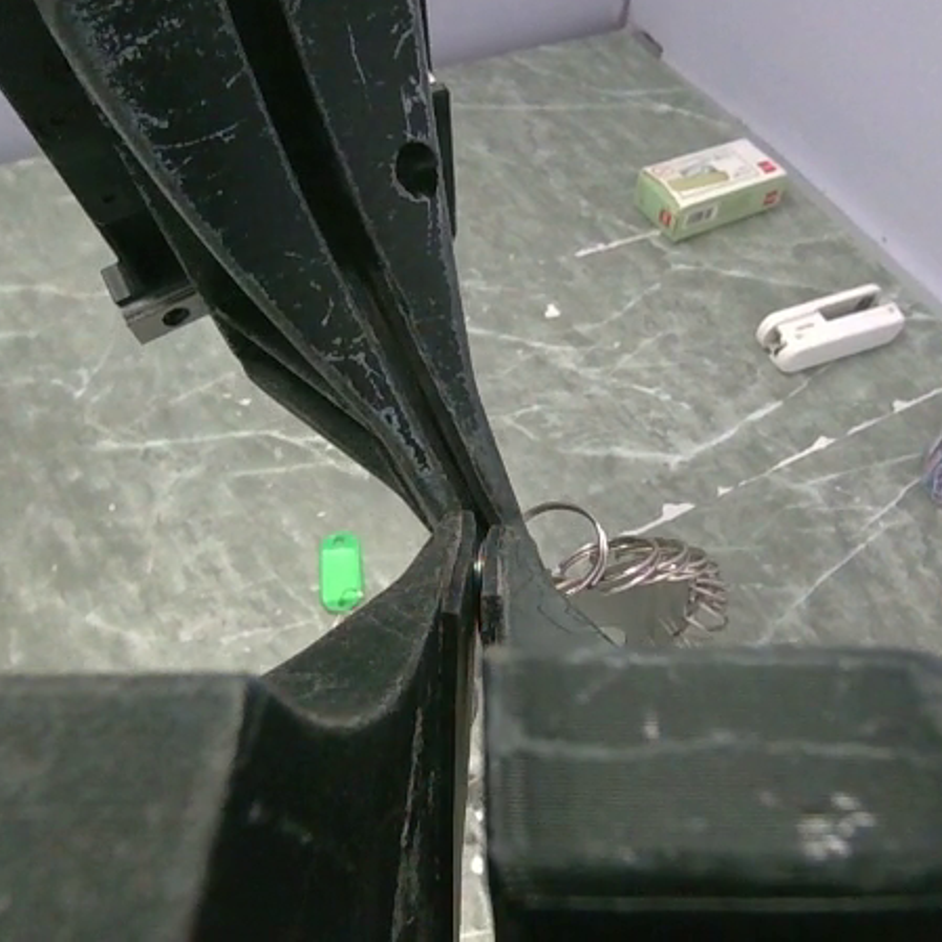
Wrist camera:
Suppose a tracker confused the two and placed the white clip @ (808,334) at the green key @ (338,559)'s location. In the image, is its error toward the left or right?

left

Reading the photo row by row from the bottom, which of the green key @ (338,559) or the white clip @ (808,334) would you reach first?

the green key

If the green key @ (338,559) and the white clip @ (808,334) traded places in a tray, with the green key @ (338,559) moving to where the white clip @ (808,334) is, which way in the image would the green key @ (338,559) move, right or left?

right

